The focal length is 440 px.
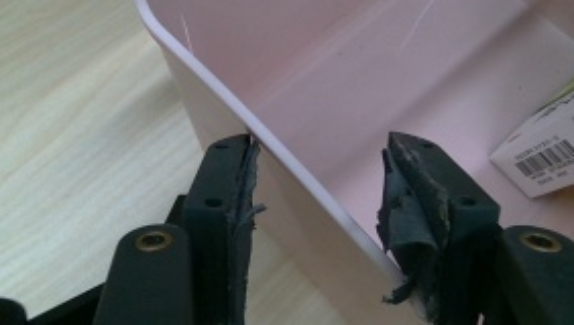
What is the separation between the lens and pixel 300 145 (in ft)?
0.748

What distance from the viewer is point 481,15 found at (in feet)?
0.853

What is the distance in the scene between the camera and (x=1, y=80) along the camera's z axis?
0.233m

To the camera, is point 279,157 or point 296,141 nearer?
point 279,157

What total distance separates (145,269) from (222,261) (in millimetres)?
15

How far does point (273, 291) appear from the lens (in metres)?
0.207

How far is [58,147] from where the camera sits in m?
0.222

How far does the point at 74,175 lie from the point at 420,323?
18.9 cm

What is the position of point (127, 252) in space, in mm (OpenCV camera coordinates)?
(-24, 14, 66)

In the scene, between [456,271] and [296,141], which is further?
[296,141]

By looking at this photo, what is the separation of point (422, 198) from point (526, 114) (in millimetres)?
191

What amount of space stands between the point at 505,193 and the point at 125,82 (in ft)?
0.684

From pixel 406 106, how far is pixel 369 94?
0.82 inches

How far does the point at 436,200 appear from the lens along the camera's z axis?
0.078m

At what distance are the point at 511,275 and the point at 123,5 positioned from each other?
0.824 ft

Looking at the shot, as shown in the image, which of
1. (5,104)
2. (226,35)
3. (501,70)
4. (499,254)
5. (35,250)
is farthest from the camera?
(501,70)

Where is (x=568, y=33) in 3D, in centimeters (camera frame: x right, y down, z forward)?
(16.5, -7.6, 25.7)

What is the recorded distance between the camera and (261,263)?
0.210m

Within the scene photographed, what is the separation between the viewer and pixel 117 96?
0.233m

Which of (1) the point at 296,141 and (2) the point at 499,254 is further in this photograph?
(1) the point at 296,141

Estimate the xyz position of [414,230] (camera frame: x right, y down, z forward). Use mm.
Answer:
(23, 12, 80)

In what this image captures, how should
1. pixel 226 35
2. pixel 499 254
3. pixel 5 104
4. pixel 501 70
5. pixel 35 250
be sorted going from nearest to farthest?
pixel 499 254
pixel 226 35
pixel 35 250
pixel 5 104
pixel 501 70

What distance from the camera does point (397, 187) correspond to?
0.303ft
